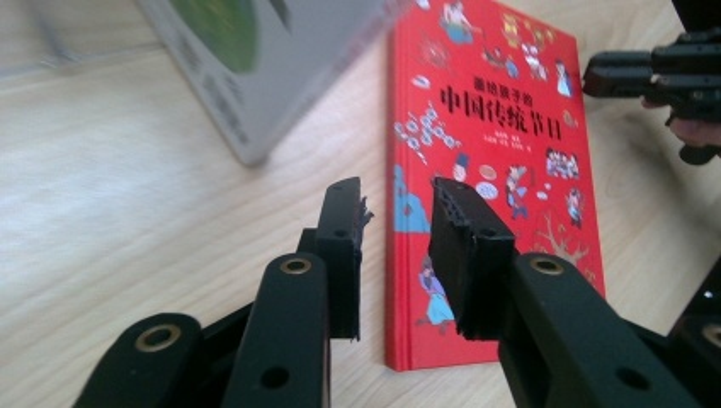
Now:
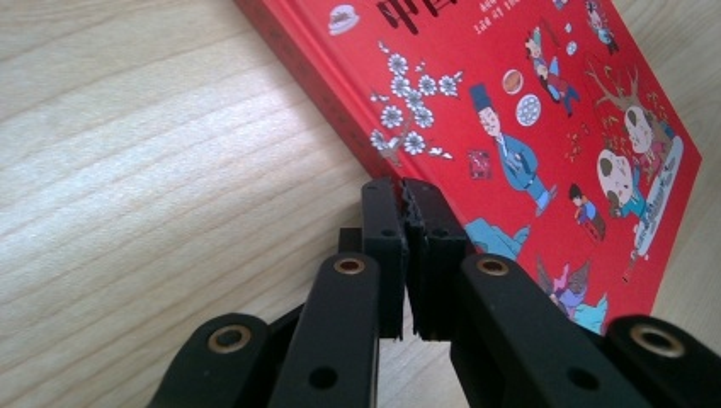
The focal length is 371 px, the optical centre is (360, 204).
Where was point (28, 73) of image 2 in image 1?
[358, 144]
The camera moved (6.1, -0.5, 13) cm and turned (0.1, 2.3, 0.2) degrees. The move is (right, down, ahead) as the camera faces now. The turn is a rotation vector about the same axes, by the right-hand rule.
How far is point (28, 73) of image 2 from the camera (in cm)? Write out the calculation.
Same point in image 1: (358, 144)
Lens distortion: small
With the camera's turn undone = (358, 144) rotated by (-0.1, -2.3, -0.2) degrees = (343, 145)
Parallax in x = 343 - 28 = 315 px
Pixels from centre = 343 - 360 = -17 px
Depth = (focal length × move right - pixels from centre × move ahead) / parallax = (371 × 6.1 - (-17) × 13) / 315 = (2263.1 - (-221)) / 315 = 2484.1 / 315 = 7.9 cm
